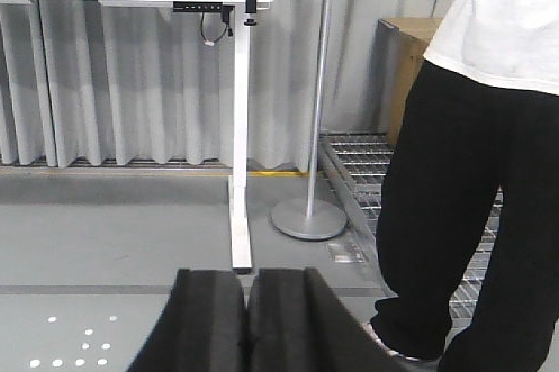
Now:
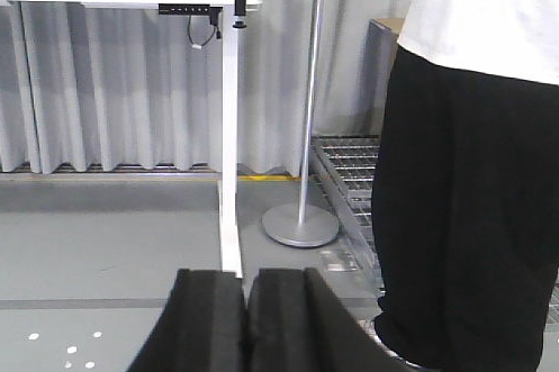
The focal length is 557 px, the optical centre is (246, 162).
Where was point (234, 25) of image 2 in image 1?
[245, 22]
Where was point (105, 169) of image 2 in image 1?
[119, 163]
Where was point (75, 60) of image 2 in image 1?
[92, 57]
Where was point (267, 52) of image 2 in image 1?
[277, 50]
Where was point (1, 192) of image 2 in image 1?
[19, 185]
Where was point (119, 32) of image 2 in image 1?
[134, 30]
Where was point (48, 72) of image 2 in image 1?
[65, 69]
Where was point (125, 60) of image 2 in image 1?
[139, 57]
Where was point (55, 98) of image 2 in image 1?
[72, 94]
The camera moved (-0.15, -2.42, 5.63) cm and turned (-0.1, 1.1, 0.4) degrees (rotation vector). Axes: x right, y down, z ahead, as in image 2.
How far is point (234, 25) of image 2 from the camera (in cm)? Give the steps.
Same point in image 1: (245, 22)
Lens distortion: small
Corrected for the turn = (245, 22) rotated by (0.1, -1.1, -0.4) degrees = (233, 21)
Parallax in y = 21 - 25 = -4 px, too small to triangulate
Depth by eye ~ 142.4 cm
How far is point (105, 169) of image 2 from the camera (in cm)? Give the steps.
Same point in image 1: (119, 163)
Lens distortion: small
Corrected for the turn = (119, 163) rotated by (0.1, -1.1, -0.4) degrees = (108, 163)
Parallax in y = 163 - 169 = -6 px, too small to triangulate
Depth by eye ~ 230.8 cm
